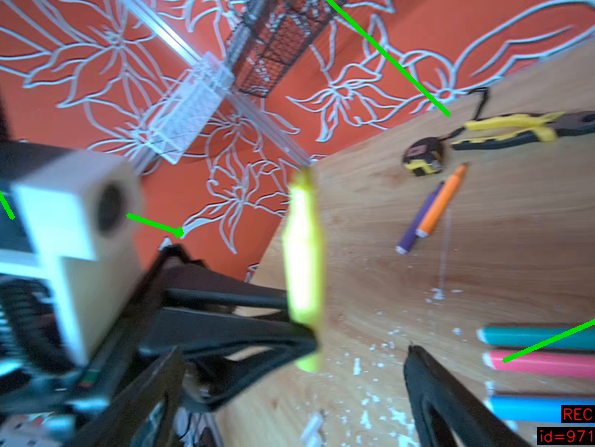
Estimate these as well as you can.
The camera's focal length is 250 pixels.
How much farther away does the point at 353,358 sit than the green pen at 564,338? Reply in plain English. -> Along the optical axis, the point at 353,358 is offset behind the green pen at 564,338 by 15.2 cm.
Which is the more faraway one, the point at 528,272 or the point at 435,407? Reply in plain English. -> Of the point at 528,272 and the point at 435,407, the one with the larger depth is the point at 528,272.
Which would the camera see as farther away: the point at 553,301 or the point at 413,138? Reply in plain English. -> When the point at 553,301 and the point at 413,138 are compared by camera distance, the farther is the point at 413,138.
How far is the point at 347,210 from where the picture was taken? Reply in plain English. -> The estimated depth of the point at 347,210 from the camera is 56.6 cm.
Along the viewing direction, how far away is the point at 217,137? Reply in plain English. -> Judging by eye, the point at 217,137 is 79.0 cm from the camera.
